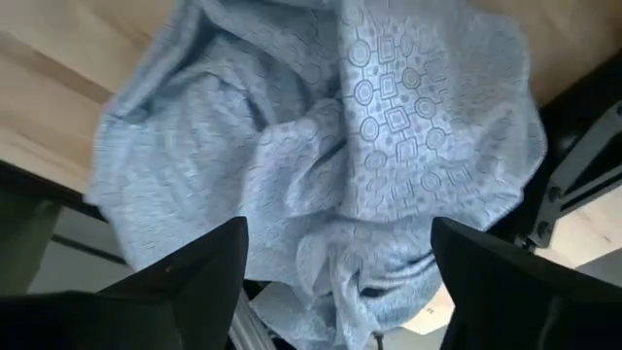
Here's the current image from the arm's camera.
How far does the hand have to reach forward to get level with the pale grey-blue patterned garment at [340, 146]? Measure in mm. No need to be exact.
53

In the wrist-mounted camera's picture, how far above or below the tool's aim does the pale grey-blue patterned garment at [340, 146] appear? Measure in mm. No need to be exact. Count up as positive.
15

